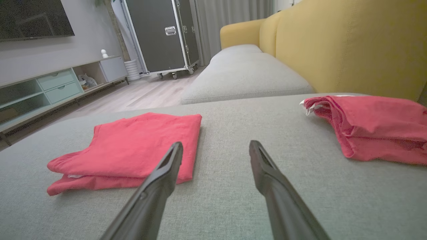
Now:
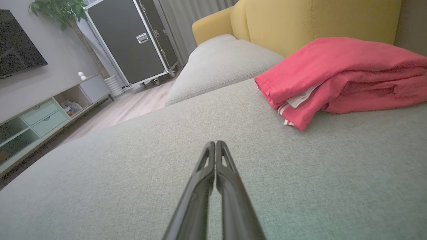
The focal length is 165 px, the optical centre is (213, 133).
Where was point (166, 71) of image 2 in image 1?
[185, 67]
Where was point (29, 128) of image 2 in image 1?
[42, 93]
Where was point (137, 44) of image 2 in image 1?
[164, 35]
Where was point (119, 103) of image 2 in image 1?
[133, 87]
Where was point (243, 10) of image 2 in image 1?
[274, 26]
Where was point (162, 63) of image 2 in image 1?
[183, 59]
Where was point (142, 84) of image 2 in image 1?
[160, 74]
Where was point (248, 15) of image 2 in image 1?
[279, 31]
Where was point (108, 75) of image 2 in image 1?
[129, 58]
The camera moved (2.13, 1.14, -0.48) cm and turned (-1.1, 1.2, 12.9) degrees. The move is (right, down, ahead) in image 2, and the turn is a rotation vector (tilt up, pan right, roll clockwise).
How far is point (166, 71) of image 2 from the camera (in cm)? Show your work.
In image 1: (185, 67)
Lens distortion: small
Without the rotation = (185, 67) rotated by (1.1, -1.2, -12.9) degrees = (167, 71)
Parallax in x = 167 − 166 = 1 px, too small to triangulate
Depth ≈ 257.7 cm
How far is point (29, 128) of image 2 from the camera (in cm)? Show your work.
In image 1: (42, 93)
Lens distortion: too large to triangulate
Depth ≈ 160.1 cm
